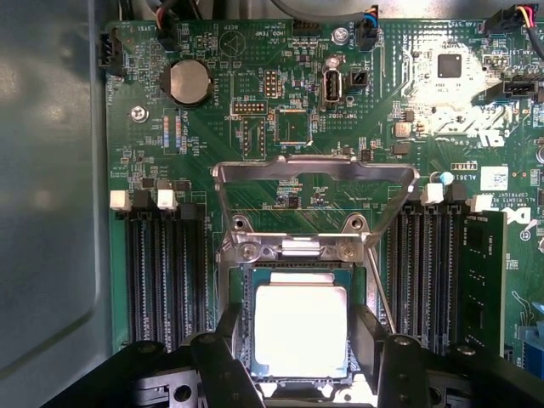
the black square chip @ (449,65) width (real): 1.1 centimeters
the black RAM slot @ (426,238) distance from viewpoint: 15.8 centimeters
